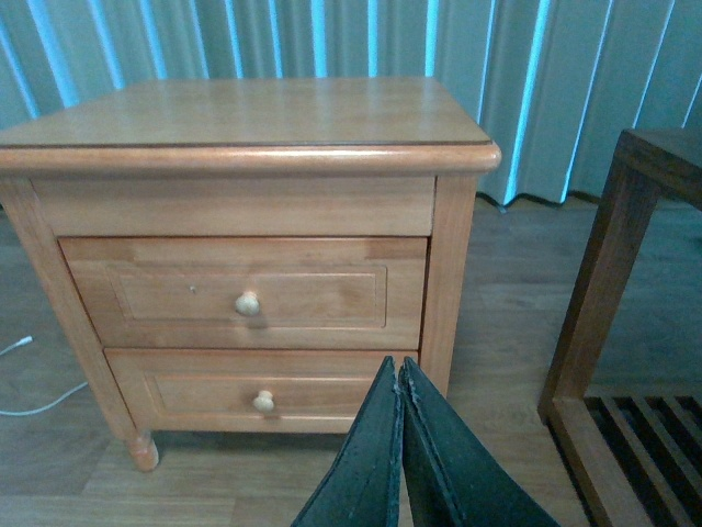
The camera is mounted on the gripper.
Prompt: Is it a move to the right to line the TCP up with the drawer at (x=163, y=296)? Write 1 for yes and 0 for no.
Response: 0

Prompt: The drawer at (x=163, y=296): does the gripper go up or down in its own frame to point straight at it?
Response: Down.

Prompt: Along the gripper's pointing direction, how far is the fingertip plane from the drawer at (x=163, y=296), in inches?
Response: 12 inches forward.

